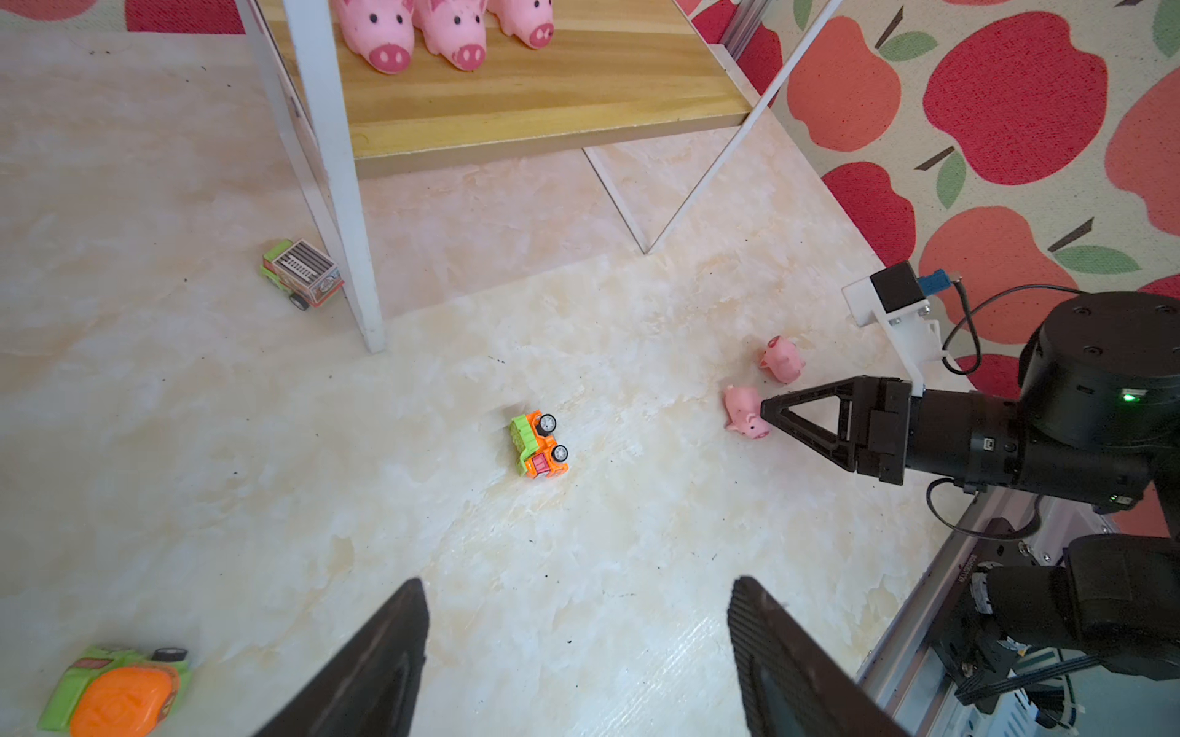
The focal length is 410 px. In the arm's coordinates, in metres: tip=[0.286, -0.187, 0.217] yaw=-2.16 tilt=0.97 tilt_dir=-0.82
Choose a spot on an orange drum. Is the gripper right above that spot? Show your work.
Orange drum: pixel (115, 692)
Spot straight below the gripper: (477, 590)
Gap right in the image ≈ -0.153 m
Gap up in the image ≈ -0.035 m
Image right, in the arm's axes = (cos(yaw), sin(yaw)) = (cos(-2.16), sin(-2.16)) = (-0.556, -0.831)
Image up, in the arm's axes = (-sin(yaw), cos(yaw)) = (0.831, -0.556)
Move = gap right × image right + gap up × image up = -0.153 × (-0.556, -0.831) + (-0.035) × (0.831, -0.556) = (0.056, 0.147) m
Target = tip + move = (0.286, -0.187) + (0.056, 0.147) = (0.342, -0.040) m
Length of the move = √(0.056² + 0.147²) = 0.157 m
Lined up (within 0.02 m)? 0.157 ≥ 0.02, so no
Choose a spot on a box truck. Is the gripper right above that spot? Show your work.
Box truck: pixel (299, 271)
Spot straight below the gripper: (477, 590)
Gap right in the image ≈ -0.138 m
Gap up in the image ≈ 0.178 m
Image right, in the arm's axes = (cos(yaw), sin(yaw)) = (cos(-2.16), sin(-2.16)) = (-0.556, -0.831)
Image up, in the arm's axes = (-sin(yaw), cos(yaw)) = (0.831, -0.556)
Move = gap right × image right + gap up × image up = -0.138 × (-0.556, -0.831) + 0.178 × (0.831, -0.556) = (0.225, 0.016) m
Target = tip + move = (0.286, -0.187) + (0.225, 0.016) = (0.511, -0.171) m
Length of the move = √(0.225² + 0.016²) = 0.226 m
Lined up (within 0.02 m)? 0.226 ≥ 0.02, so no
